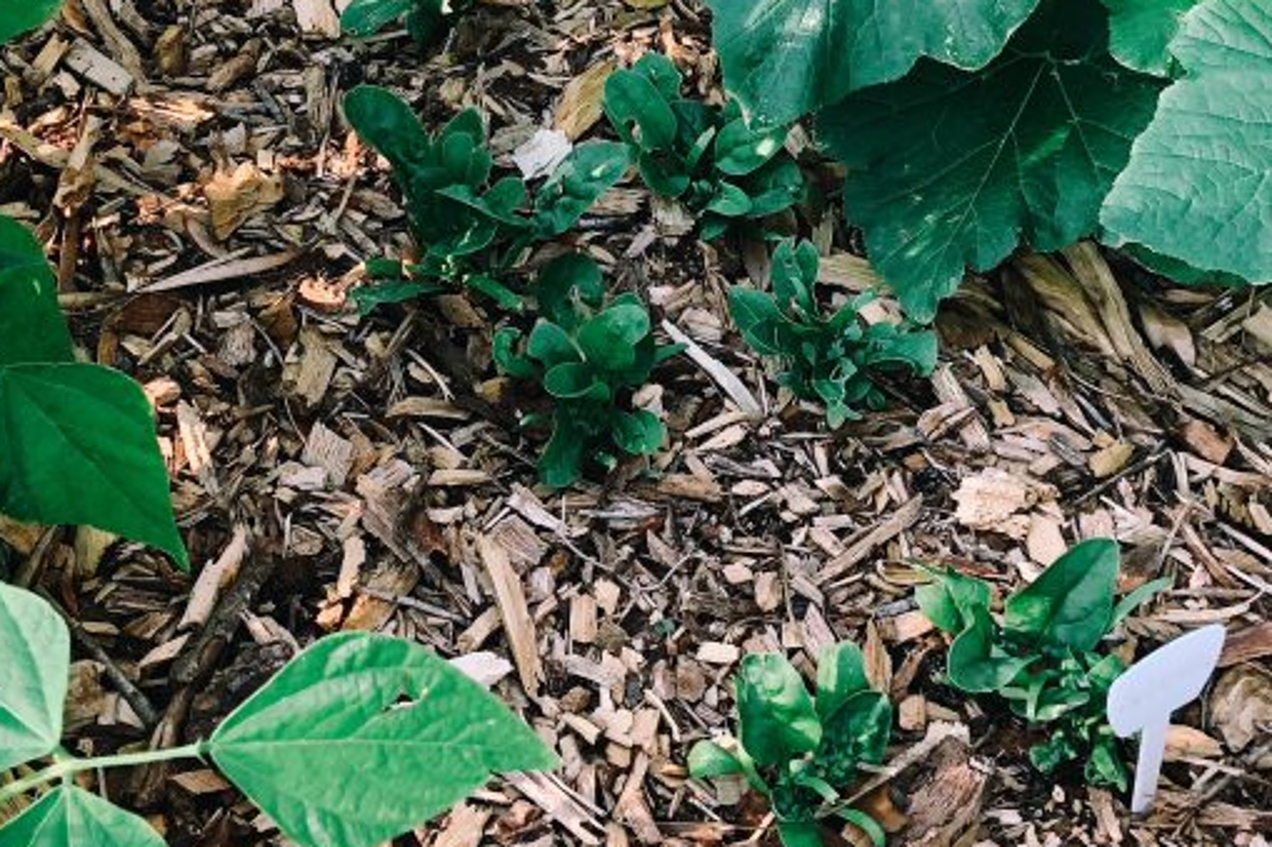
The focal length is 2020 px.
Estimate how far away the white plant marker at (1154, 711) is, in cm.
163.2
